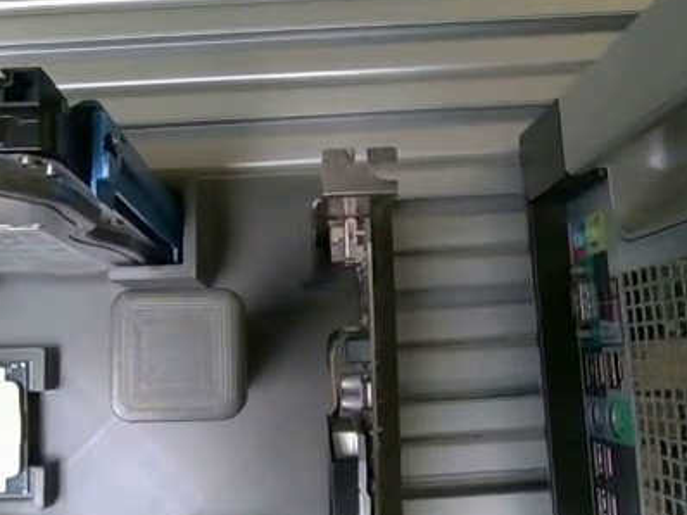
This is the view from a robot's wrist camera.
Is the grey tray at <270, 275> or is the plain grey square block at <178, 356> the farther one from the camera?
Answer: The grey tray
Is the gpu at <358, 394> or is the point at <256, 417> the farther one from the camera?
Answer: The point at <256, 417>
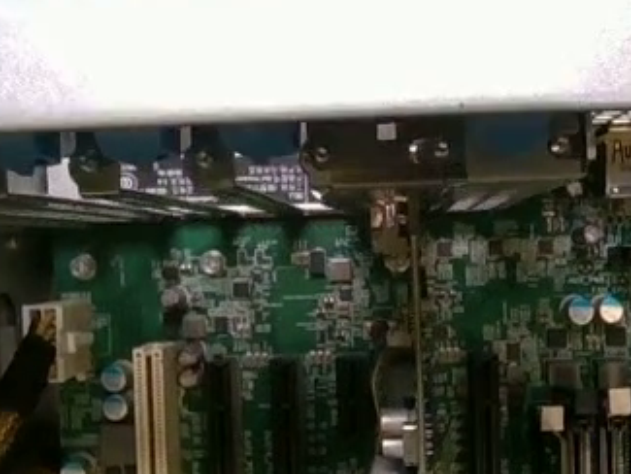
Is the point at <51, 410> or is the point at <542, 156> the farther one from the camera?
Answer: The point at <51, 410>
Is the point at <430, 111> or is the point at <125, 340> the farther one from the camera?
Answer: The point at <125, 340>
